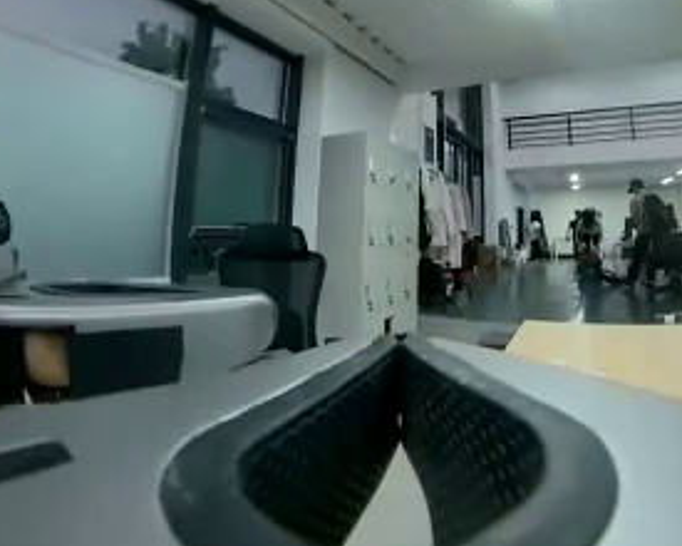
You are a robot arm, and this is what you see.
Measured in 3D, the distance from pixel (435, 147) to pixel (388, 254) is 2.29 meters.
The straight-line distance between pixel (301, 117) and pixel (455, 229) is 2.12 meters.
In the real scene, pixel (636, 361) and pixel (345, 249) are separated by 1.89 meters, point to point.
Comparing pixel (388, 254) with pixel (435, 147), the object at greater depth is pixel (435, 147).
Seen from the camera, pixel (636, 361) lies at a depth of 1.00 meters.
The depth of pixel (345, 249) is 2.61 meters.
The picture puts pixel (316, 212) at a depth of 2.73 meters.
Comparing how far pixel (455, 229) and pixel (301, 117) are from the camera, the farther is pixel (455, 229).
